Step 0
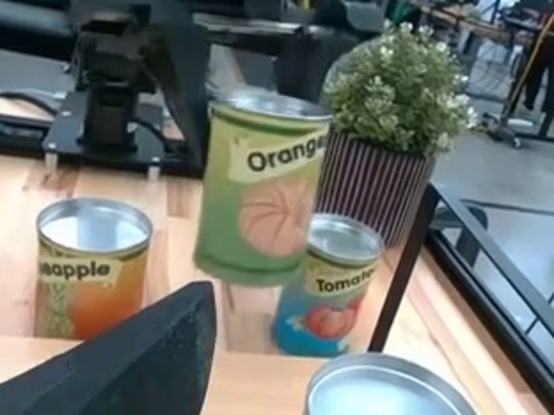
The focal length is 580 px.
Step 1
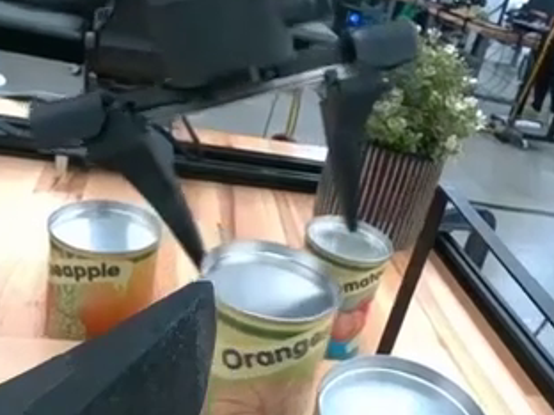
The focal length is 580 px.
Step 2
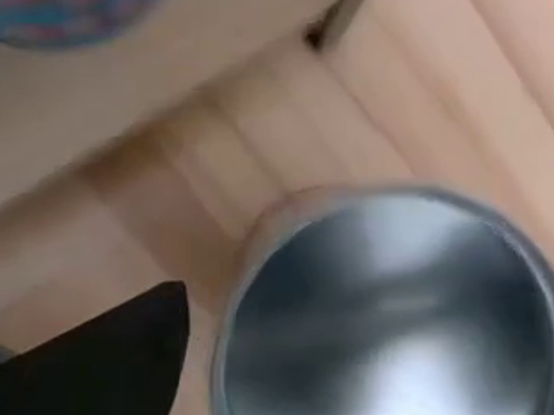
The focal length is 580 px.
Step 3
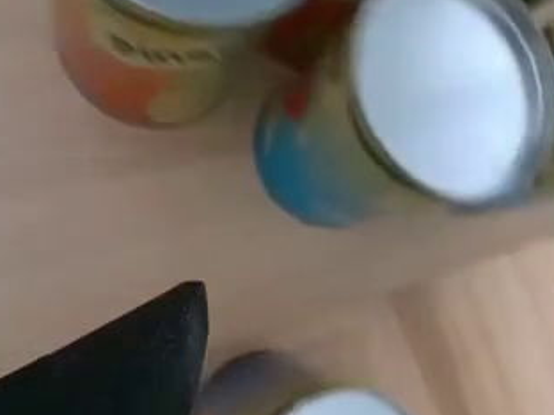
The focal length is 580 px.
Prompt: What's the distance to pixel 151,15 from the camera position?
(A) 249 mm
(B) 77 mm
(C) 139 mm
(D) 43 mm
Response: (C)

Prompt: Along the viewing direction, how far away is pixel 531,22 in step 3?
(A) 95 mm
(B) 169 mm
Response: (B)

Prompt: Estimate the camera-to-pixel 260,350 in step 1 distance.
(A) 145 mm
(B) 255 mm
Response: (B)

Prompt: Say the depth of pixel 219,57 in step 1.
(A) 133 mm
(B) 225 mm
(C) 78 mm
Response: (B)

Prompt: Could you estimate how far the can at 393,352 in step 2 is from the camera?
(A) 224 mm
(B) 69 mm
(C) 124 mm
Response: (C)

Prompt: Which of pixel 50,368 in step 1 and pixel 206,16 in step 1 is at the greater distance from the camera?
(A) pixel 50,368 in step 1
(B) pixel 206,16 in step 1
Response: (B)

